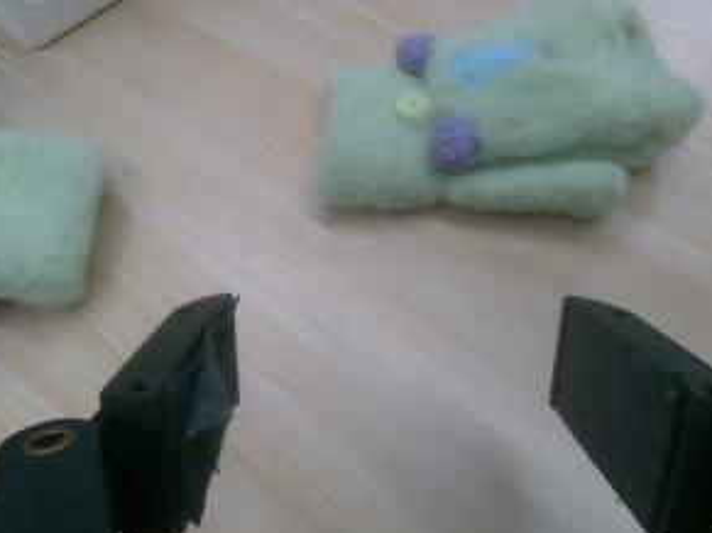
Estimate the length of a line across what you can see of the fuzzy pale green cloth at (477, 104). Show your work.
True size ≈ 11.0 cm
Opposite edges: (329, 99), (698, 113)
Size in pixels = √((698 - 329)² + (113 - 99)²) = 369 px
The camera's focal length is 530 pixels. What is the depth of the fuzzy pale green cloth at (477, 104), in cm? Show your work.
Distance = focal length × true size / size in pixels = 530 × 11.0 / 369 = 15.8 cm
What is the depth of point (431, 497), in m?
0.13
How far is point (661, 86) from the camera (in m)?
0.15
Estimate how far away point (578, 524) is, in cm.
12.1
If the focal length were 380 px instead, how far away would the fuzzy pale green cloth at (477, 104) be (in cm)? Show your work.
Distance = focal length × true size / size in pixels = 380 × 11.0 / 369 = 11.3 cm
